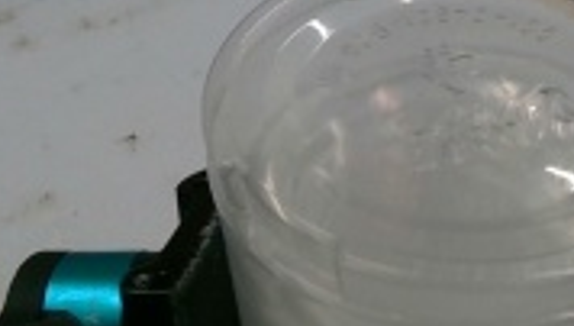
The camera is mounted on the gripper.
Q1. Report the depth value at the surface at x=217, y=37. (in millimetres)
A1. Roughly 424 millimeters.

Q2. How far back from the lens is the surface at x=127, y=137? (in millimetres)
A2. Roughly 371 millimeters.

Q3. How far away does the surface at x=59, y=108 sit from the point where this was shot? (in millimetres)
A3. Roughly 394 millimeters.

Q4. i need the depth for the surface at x=120, y=50
(in millimetres)
A4. Roughly 427 millimeters.

Q5. How far into the scene is the surface at x=127, y=143, counting from the camera? (in millimetres)
A5. Roughly 366 millimeters.

Q6. Camera-to-surface at x=91, y=62 range? (in millimetres)
A6. Roughly 422 millimeters.

Q7. Guess how far the surface at x=124, y=217 is from the lens. (in millimetres)
A7. Roughly 330 millimeters.

Q8. dist the surface at x=120, y=50 to the surface at x=59, y=108? (in millimetres)
A8. Roughly 55 millimeters.

